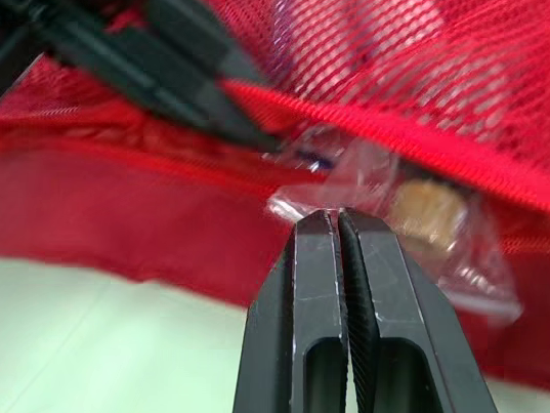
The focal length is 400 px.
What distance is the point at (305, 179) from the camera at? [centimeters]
12.1

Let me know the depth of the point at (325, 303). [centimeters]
6.3

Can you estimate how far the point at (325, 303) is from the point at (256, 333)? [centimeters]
1.2

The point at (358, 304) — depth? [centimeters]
6.8

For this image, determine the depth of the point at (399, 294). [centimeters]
6.4

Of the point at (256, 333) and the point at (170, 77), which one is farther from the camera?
point at (170, 77)

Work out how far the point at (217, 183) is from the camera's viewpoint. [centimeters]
14.0

